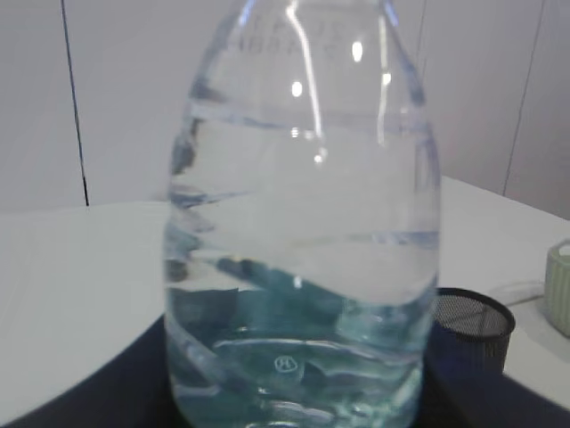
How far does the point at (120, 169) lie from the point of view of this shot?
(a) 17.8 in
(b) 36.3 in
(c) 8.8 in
b
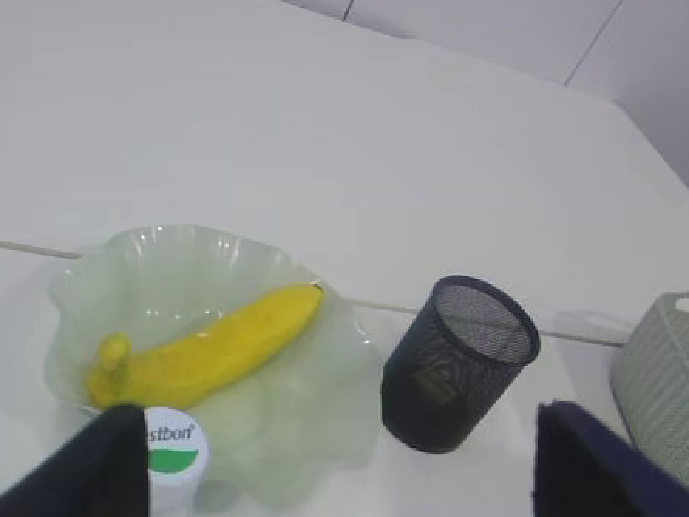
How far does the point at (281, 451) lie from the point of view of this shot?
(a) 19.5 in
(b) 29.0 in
a
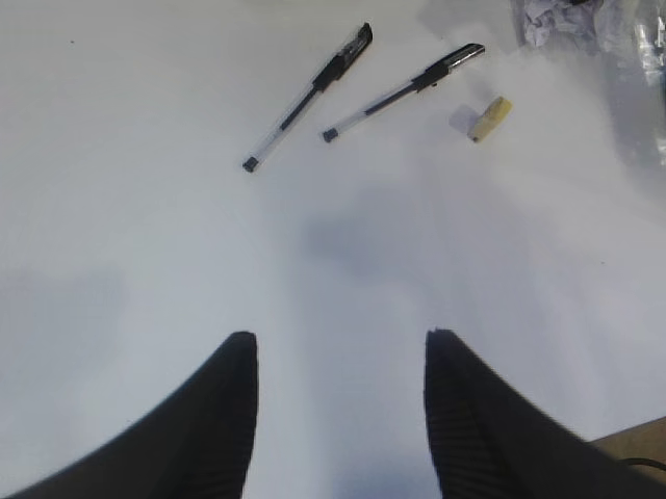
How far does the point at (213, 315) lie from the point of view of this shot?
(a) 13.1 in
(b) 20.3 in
a
